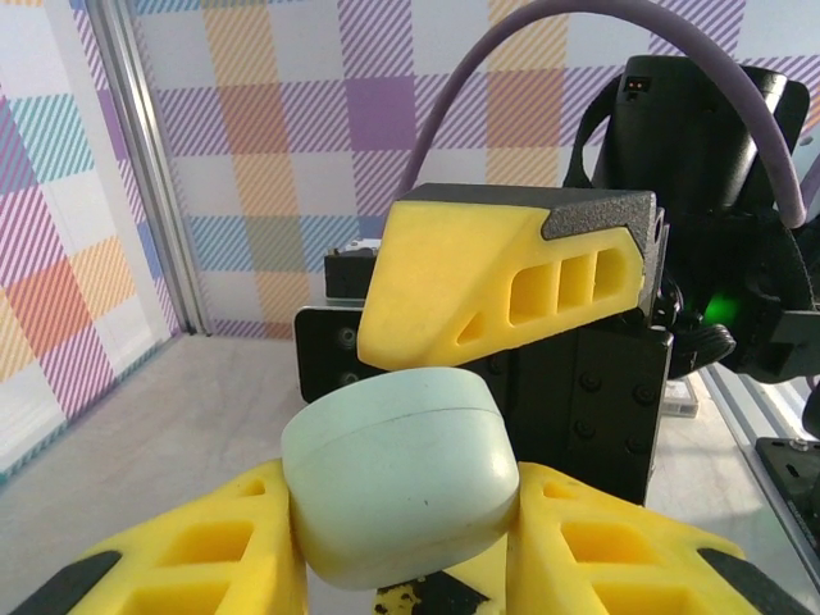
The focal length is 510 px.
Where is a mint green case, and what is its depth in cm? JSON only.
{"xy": [400, 492], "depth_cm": 6.9}
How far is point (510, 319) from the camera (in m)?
0.095
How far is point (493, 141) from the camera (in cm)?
62.2
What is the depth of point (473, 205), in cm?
9.5
